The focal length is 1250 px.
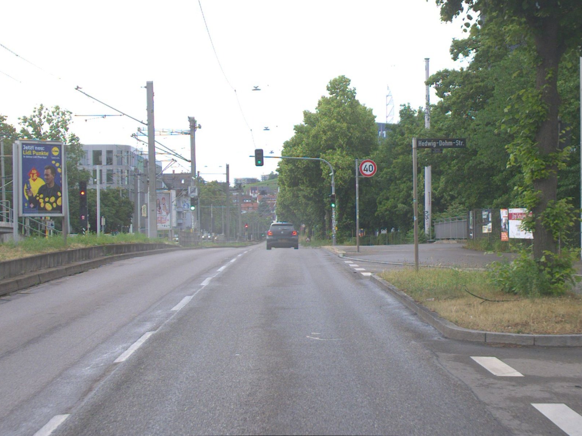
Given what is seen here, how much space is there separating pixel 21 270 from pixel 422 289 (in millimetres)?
8185

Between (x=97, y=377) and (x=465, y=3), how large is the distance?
30.2ft

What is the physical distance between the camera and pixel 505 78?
40881 mm

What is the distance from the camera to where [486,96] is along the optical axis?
47460mm

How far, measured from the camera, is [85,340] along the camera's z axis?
13.9 m

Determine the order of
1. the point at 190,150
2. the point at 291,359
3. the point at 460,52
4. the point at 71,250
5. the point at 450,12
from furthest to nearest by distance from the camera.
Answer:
1. the point at 190,150
2. the point at 460,52
3. the point at 71,250
4. the point at 450,12
5. the point at 291,359

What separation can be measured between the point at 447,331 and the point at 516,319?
2.65 feet

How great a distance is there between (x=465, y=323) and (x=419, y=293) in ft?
17.1

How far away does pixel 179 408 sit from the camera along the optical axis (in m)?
9.16

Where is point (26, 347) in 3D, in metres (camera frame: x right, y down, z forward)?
(-2.78, 1.36, 13.07)

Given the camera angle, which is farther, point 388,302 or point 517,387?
point 388,302

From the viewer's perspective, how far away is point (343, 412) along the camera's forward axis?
8771 mm

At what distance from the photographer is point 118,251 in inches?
1424

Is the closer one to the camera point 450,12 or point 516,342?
point 516,342

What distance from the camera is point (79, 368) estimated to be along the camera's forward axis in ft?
37.6

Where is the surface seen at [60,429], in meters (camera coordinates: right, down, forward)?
(-1.52, 1.39, 8.23)

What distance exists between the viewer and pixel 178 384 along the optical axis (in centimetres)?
1025

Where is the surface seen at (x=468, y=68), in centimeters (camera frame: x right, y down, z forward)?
(714, -598, 5013)

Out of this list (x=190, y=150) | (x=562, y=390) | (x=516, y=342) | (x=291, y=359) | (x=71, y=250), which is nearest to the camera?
(x=562, y=390)

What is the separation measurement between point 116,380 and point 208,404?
121cm

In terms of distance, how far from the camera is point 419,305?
58.5ft

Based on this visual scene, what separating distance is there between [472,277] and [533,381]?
11038 millimetres

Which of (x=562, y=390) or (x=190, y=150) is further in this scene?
(x=190, y=150)
